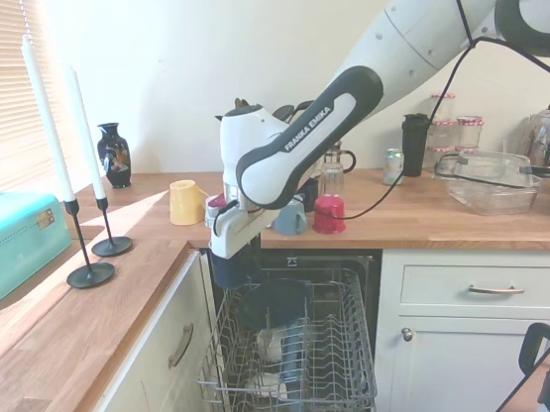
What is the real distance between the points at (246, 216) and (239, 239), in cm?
4.5
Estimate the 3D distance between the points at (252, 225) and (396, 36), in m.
0.414
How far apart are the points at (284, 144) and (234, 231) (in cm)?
22.7
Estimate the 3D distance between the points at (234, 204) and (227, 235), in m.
0.059
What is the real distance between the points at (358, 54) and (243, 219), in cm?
35.0
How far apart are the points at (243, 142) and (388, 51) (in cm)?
26.9
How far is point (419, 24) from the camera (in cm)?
46.8
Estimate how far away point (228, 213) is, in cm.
71.7
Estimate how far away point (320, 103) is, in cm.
51.8
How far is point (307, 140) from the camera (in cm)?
54.0
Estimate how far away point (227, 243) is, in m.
0.713
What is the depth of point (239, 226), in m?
0.737
